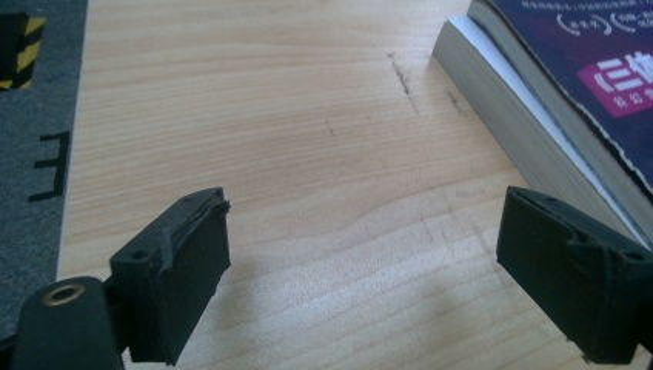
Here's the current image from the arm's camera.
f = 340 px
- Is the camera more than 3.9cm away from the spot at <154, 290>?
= Yes
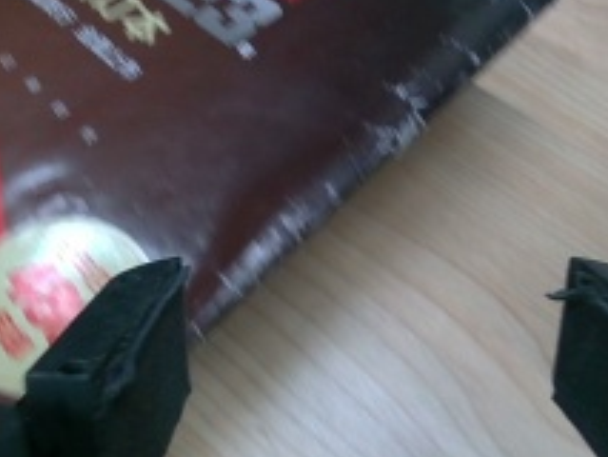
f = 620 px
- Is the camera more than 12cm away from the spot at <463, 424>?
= Yes
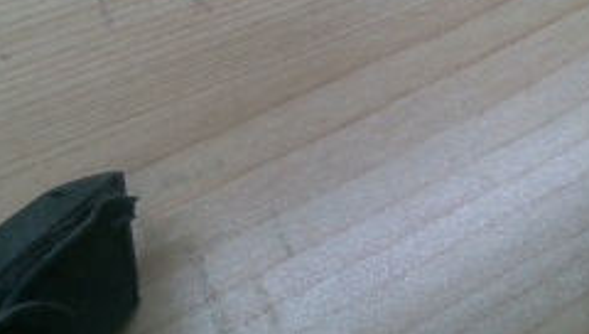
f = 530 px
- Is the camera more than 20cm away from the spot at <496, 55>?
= No
